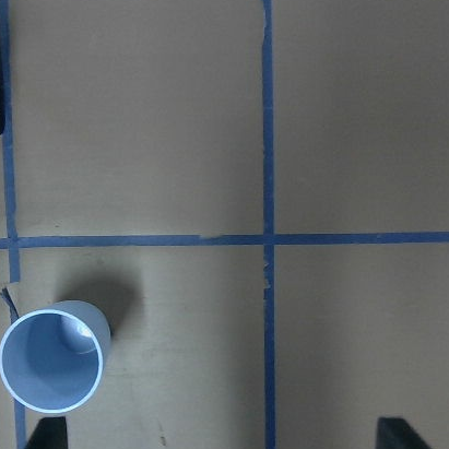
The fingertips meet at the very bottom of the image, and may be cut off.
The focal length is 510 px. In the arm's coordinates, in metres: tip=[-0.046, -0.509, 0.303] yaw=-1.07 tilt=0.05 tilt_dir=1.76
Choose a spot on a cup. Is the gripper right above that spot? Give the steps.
Cup: at (52, 352)
Going straight down, the gripper lands at: (207, 280)
Gap right in the picture ≈ -0.137 m
Gap up in the picture ≈ -0.061 m
Picture right, in the arm's axes = (cos(yaw), sin(yaw)) = (cos(-1.07), sin(-1.07)) = (0.480, -0.877)
Picture up, in the arm's axes = (-sin(yaw), cos(yaw)) = (0.877, 0.480)
Move = gap right × picture right + gap up × picture up = -0.137 × (0.480, -0.877) + (-0.061) × (0.877, 0.480) = (-0.119, 0.091) m
Goal = tip + move = (-0.046, -0.509) + (-0.119, 0.091) = (-0.165, -0.418) m
Distance to move = √((-0.119)² + 0.091²) = 0.150 m
Lined up (within 0.02 m)? 0.150 ≥ 0.02, so no
